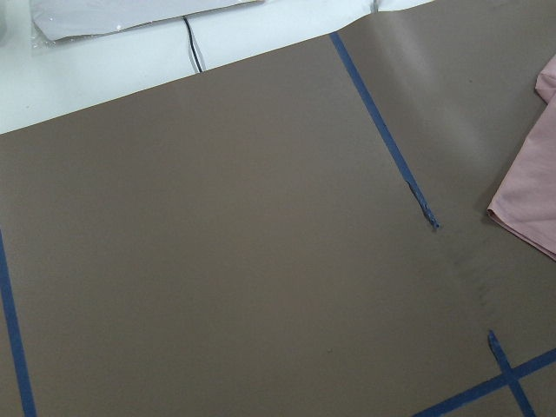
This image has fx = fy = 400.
**Question:** Please report the distance between the lens and point <380, 161>. [cm]
**Answer:** approx. 42.5 centimeters

**Question:** Compare point <397, 206> with point <70, 387>: which one is closer to the camera?
**Answer:** point <70, 387>

**Question:** camera to point <187, 248> distance pls
[cm]
**Answer:** approx. 39.1 centimeters

**Question:** Tell me how far it is between point <70, 387> and point <187, 248>. [cm]
**Answer:** approx. 15.5 centimeters

